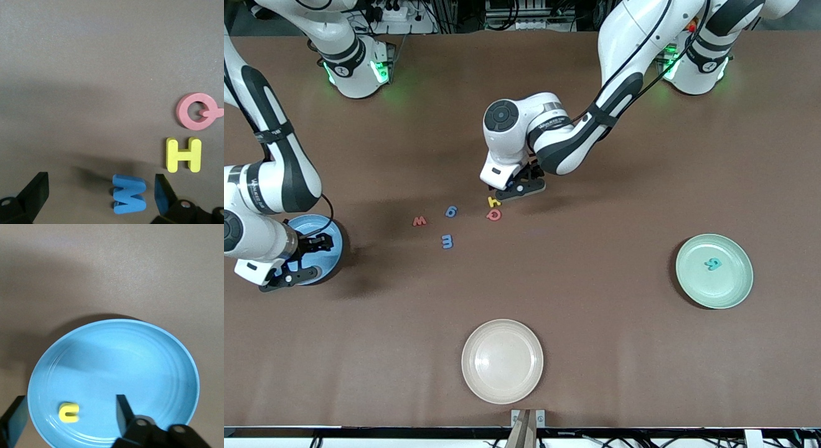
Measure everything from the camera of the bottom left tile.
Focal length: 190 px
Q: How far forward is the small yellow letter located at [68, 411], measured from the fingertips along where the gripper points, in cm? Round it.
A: 7
